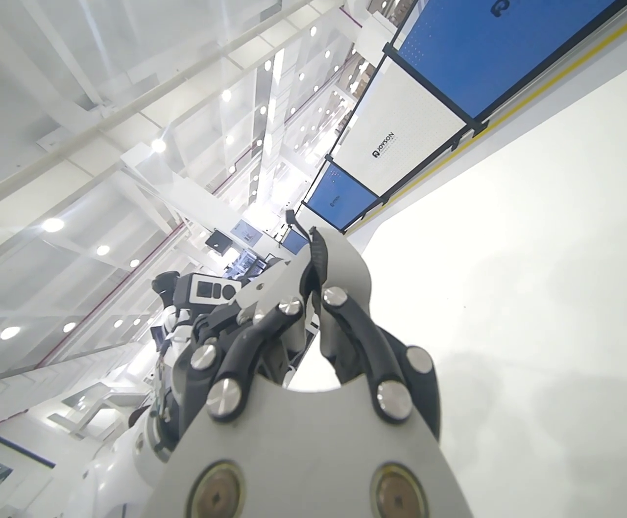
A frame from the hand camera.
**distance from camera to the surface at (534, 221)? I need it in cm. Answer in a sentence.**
The depth is 24 centimetres.

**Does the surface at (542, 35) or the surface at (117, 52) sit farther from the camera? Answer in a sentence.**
The surface at (117, 52) is more distant.

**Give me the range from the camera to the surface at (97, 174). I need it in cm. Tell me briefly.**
421 centimetres, roughly.

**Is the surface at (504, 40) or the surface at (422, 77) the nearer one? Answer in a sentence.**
The surface at (504, 40) sits closer.

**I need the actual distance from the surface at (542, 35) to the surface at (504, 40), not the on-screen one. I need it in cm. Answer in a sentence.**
The distance is about 20 centimetres.

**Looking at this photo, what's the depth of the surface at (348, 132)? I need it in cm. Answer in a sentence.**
The surface at (348, 132) sits about 258 centimetres away.

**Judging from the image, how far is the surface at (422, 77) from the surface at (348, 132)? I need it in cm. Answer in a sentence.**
My estimate is 88 centimetres.

